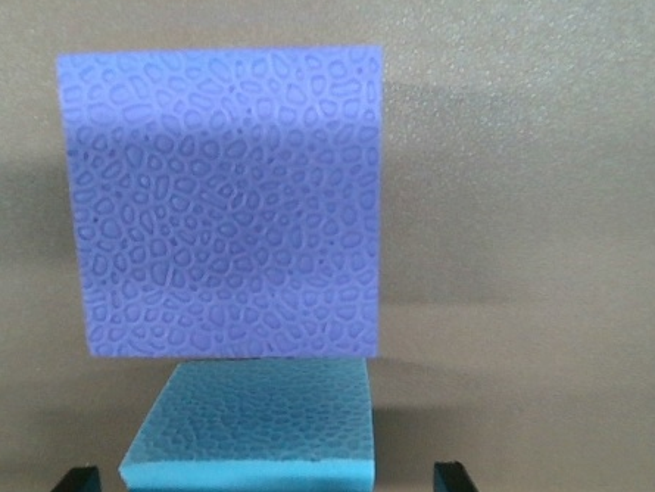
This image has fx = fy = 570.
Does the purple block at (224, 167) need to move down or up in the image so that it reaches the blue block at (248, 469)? down
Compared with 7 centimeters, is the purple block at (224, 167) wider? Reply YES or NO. NO
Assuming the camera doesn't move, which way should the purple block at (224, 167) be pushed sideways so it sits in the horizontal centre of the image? right
